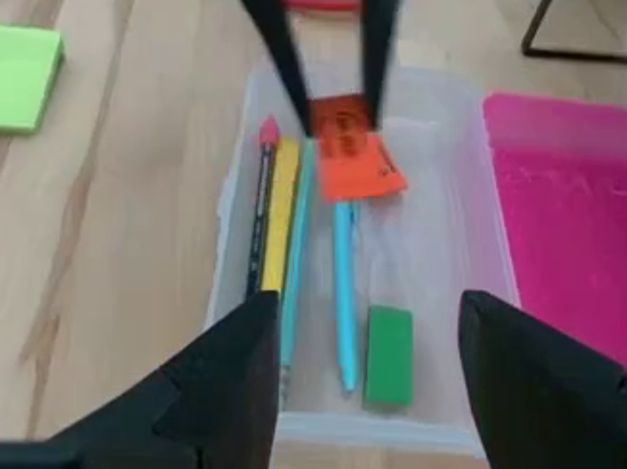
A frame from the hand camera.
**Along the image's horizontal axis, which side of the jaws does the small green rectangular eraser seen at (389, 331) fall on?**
Right.

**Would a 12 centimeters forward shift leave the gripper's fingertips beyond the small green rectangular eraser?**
No.

